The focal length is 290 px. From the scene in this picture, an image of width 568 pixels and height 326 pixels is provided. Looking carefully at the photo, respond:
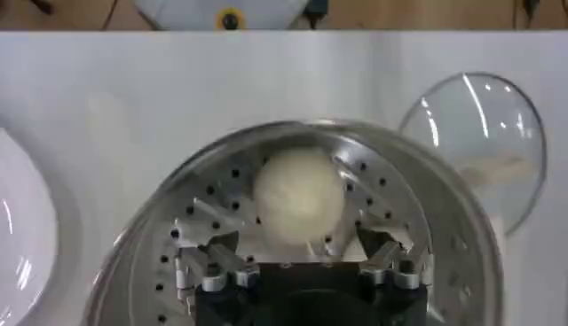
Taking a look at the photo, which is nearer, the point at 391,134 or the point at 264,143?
the point at 391,134

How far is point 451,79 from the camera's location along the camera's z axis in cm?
45.2

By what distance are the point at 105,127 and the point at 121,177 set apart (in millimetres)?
64

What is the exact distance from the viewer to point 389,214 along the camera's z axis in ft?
0.911

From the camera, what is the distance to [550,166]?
1.661 feet

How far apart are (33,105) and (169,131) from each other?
150mm

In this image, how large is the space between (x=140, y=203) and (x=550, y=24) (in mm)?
1816

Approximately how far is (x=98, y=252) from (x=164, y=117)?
18.9 centimetres

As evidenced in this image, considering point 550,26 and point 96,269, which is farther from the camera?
point 550,26

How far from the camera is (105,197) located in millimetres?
355

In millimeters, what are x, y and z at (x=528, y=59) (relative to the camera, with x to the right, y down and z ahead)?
(410, -182, 484)

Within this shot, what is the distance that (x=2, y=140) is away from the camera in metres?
0.308

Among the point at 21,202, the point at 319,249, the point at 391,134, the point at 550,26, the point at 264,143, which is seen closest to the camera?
the point at 391,134

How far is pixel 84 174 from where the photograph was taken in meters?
0.348

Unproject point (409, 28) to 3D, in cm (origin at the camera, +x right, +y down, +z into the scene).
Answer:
(50.3, -56.4, 117.0)

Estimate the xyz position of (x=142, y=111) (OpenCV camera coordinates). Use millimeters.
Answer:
(-178, -69, 356)

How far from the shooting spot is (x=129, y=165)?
358mm

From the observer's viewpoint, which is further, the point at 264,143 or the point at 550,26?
the point at 550,26

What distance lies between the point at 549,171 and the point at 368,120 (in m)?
0.362

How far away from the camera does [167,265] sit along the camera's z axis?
0.240 metres

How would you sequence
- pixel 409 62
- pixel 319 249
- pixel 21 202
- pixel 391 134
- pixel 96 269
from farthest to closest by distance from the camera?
pixel 409 62 → pixel 96 269 → pixel 21 202 → pixel 319 249 → pixel 391 134

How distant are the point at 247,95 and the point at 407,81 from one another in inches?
9.65

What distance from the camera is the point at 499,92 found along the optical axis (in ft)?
1.556
